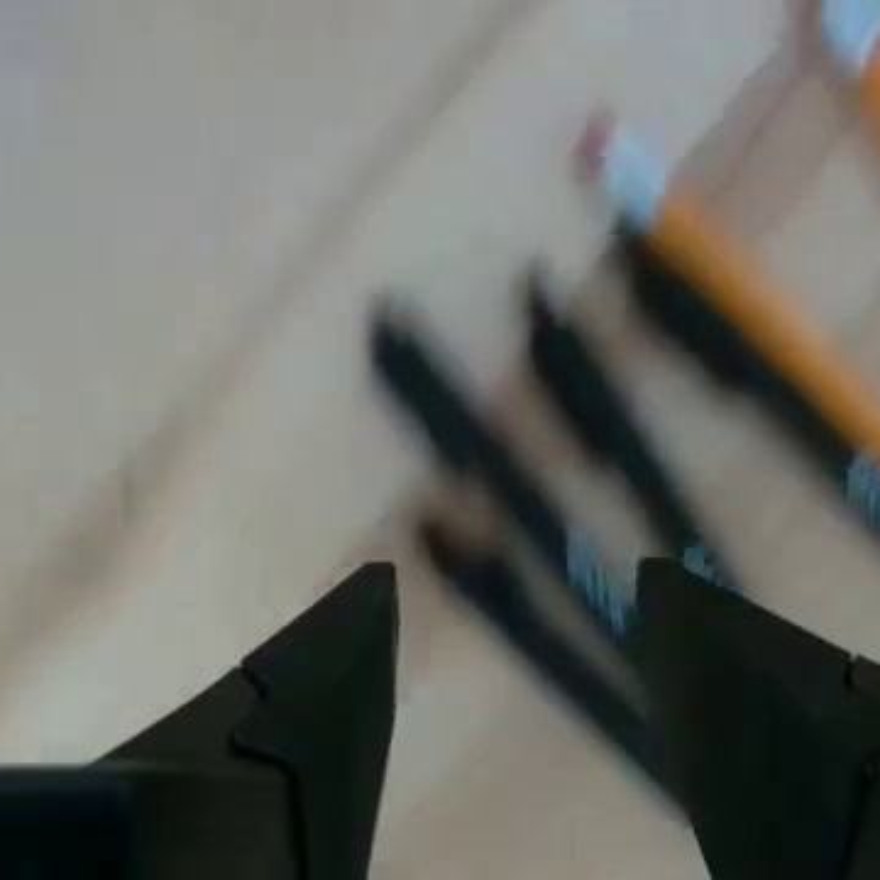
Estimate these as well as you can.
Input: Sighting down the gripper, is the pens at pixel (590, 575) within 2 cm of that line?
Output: No.
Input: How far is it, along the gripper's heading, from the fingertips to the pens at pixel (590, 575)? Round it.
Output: 5 cm.
